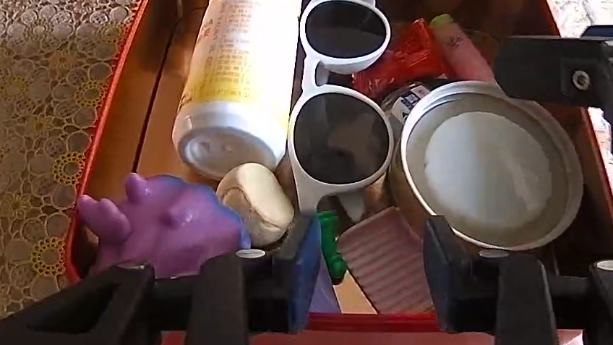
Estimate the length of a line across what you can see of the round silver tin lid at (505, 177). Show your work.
Physical size ≈ 7.5 cm
Opposite edges: (413, 109), (570, 224)
Size in pixels = sqrt((570 - 413)^2 + (224 - 109)^2) = 195 px
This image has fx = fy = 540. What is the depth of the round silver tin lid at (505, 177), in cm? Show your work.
Distance = focal length * physical size / size in pixels = 540 * 7.5 / 195 = 20.8 cm
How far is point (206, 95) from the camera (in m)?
0.194
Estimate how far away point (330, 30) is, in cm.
25.4
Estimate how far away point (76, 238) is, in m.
0.140
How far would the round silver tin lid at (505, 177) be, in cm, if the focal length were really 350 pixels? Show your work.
Distance = focal length * physical size / size in pixels = 350 * 7.5 / 195 = 13.5 cm
